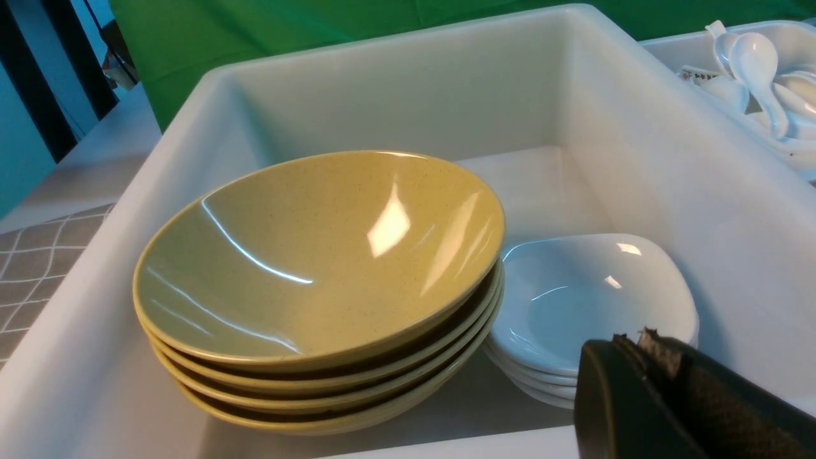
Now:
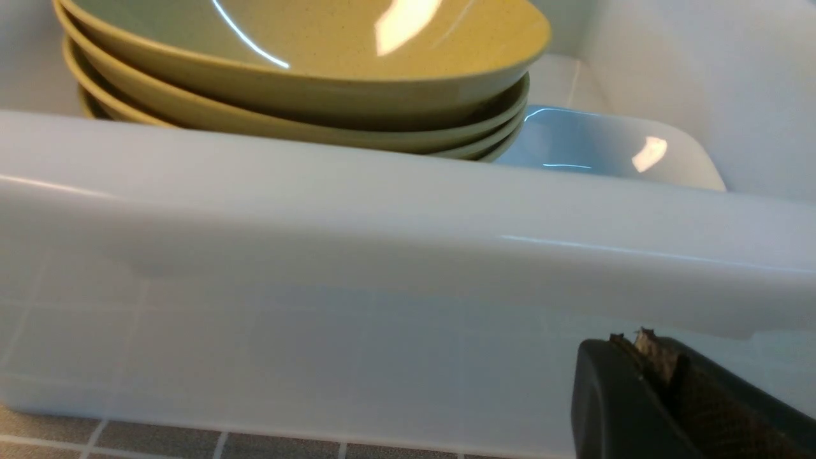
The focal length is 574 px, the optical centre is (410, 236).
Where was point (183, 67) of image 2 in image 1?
[240, 379]
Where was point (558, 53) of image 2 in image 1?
[538, 146]
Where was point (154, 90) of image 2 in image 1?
[224, 393]
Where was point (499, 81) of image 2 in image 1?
[466, 303]
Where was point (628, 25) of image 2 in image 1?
[586, 117]
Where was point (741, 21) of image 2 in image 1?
[668, 129]
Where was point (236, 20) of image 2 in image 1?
[263, 256]
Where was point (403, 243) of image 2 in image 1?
out of view
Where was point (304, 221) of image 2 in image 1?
out of view
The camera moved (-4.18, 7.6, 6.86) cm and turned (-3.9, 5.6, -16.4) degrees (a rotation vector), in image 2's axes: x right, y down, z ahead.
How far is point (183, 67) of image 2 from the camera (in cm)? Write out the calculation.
Match in image 1: (240, 379)
Lens distortion: small
Corrected for the turn = (240, 379) rotated by (3.9, -5.6, 16.4) degrees = (151, 280)
Shift in y = 280 - 67 = 213 px
Pixels from centre = 280 - 236 = 44 px
Depth = (focal length * move down - pixels from centre * move ahead) / shift = (574 * 7.6 - 44 * 6.86) / 213 = (4362.4 - 301.84) / 213 = 4060.56 / 213 = 19.1 cm
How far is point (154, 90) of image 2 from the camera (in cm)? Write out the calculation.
Match in image 1: (224, 393)
Lens distortion: small
Corrected for the turn = (224, 393) rotated by (3.9, -5.6, 16.4) degrees = (131, 290)
Shift in y = 290 - 90 = 200 px
Pixels from centre = 290 - 236 = 54 px
Depth = (focal length * move down - pixels from centre * move ahead) / shift = (574 * 7.6 - 54 * 6.86) / 200 = (4362.4 - 370.44) / 200 = 3991.96 / 200 = 20.0 cm
